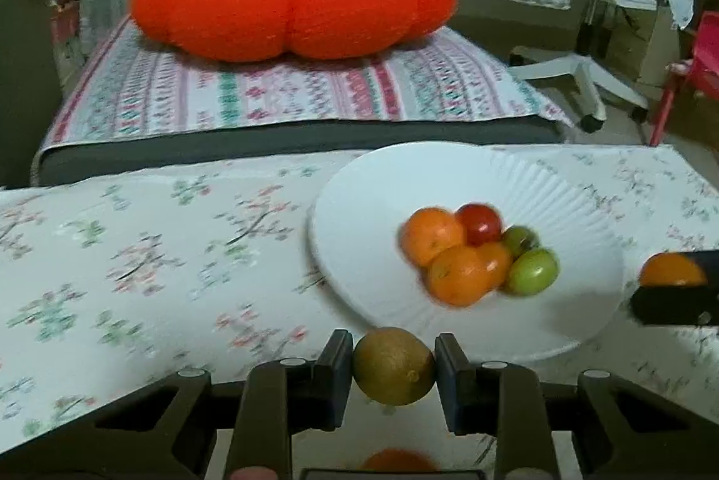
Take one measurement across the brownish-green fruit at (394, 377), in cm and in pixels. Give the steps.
Actual span ≈ 2.6 cm
Edge pixels: (394, 328), (394, 408)
Span in pixels = 408 - 328 = 80 px
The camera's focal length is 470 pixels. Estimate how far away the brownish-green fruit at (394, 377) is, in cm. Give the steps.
Distance from the camera = focal length · actual span / span in pixels = 470 · 2.6 / 80 = 15.3 cm
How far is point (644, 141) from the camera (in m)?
1.310
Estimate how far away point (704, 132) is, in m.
1.431
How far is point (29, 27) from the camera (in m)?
0.355
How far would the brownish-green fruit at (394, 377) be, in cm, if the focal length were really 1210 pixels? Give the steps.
Distance from the camera = focal length · actual span / span in pixels = 1210 · 2.6 / 80 = 39.3 cm
